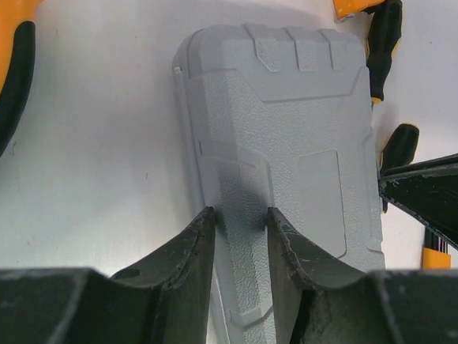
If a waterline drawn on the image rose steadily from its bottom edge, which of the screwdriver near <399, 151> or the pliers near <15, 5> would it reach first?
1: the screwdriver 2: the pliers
1
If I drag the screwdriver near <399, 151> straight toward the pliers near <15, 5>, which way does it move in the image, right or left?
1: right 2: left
2
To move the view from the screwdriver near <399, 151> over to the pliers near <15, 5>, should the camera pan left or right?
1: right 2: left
2
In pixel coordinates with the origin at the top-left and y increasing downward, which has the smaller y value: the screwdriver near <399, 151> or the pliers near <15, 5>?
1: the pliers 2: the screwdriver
1
